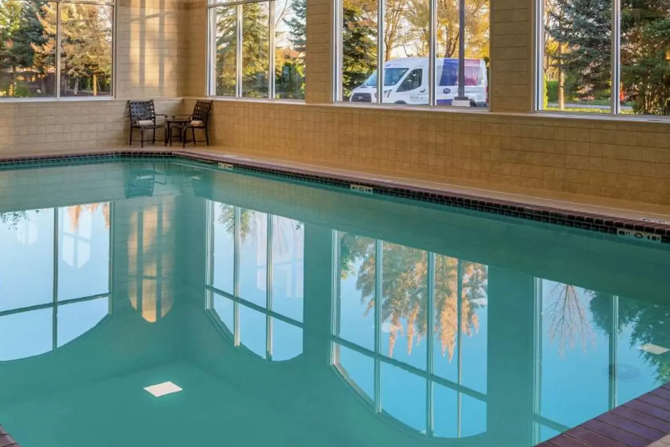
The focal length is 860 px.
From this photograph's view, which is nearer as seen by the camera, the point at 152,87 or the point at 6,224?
the point at 6,224

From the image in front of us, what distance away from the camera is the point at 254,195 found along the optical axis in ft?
29.4

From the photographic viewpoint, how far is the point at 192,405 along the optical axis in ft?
11.6

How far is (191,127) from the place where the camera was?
42.7 ft

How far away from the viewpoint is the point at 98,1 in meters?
12.7

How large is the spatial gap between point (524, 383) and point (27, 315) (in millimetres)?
2748

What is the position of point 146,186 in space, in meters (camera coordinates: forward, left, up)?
(9.48, 2.08, 0.41)

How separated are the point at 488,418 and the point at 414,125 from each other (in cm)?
654

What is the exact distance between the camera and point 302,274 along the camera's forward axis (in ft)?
19.0

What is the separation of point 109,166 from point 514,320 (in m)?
7.71

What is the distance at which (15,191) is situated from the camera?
356 inches

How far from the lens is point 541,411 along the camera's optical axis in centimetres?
347

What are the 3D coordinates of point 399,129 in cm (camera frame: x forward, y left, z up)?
(990, -74, 109)

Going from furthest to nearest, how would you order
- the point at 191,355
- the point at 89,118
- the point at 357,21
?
the point at 89,118 > the point at 357,21 > the point at 191,355

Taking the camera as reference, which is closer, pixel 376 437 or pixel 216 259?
pixel 376 437

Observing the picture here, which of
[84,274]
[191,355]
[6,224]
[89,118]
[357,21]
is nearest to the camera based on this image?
[191,355]

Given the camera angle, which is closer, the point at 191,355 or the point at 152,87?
the point at 191,355

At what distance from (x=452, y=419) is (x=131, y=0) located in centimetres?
1099

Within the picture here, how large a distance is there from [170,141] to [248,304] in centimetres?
860

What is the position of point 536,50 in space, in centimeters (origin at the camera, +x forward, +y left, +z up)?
(842, -198, 171)

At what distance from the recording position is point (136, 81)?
13219 mm

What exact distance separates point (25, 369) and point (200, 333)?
892 mm

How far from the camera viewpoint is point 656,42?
7523 mm
